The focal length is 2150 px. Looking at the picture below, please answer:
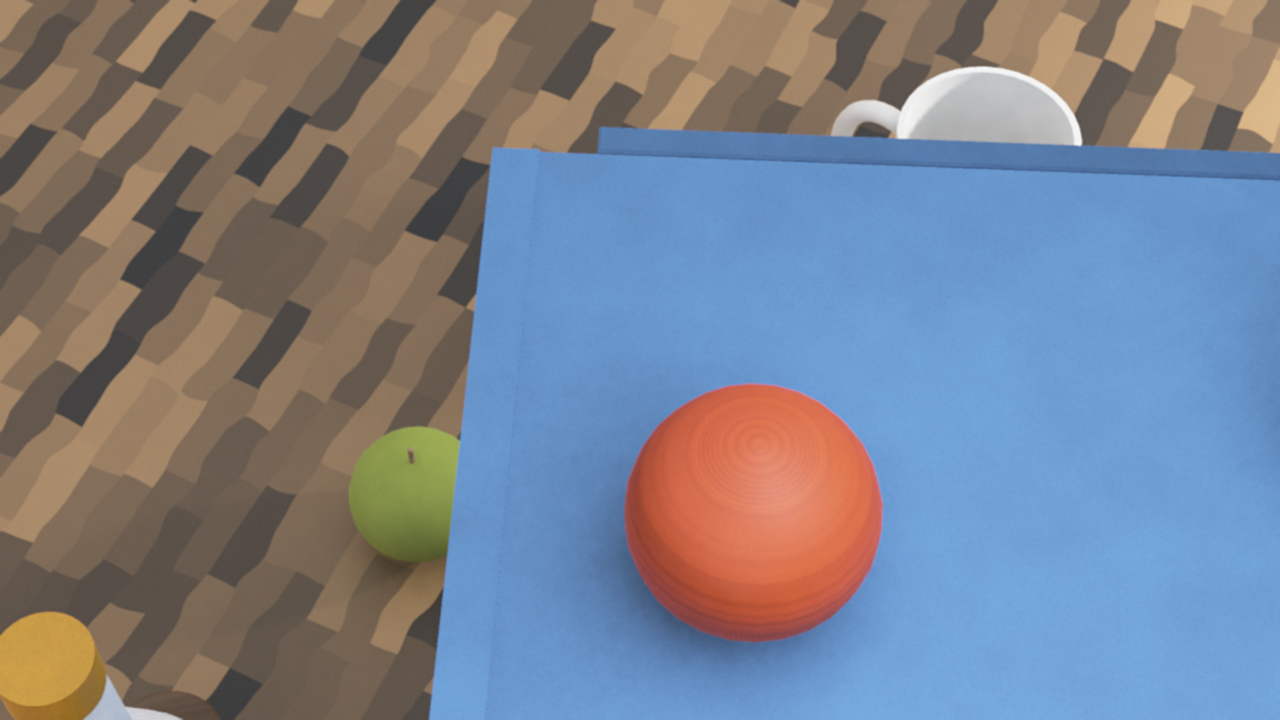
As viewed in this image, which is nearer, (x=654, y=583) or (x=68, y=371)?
(x=654, y=583)

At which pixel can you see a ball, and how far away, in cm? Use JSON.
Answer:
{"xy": [753, 513], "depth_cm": 44.5}

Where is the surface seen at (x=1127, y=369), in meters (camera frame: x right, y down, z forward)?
(0.120, 0.002, 0.530)

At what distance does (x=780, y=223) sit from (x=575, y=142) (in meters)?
0.57

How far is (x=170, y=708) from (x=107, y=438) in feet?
0.57

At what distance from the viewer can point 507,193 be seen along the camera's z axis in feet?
1.84

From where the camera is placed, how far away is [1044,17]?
1.17 meters

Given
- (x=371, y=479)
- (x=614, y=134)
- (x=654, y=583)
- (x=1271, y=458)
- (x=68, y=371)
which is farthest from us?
(x=68, y=371)

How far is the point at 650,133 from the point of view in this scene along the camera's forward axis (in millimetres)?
769

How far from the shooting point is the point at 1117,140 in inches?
44.13

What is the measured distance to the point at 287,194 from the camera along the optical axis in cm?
109.9

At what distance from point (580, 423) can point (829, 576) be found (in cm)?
9.2

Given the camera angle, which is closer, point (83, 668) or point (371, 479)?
point (83, 668)

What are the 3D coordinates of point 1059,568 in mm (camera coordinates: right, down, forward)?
(97, 48, 498)

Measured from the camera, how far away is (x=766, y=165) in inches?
22.28

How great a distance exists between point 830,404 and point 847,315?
2.7 cm

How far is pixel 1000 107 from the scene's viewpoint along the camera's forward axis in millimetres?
1017

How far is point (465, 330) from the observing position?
3.449ft
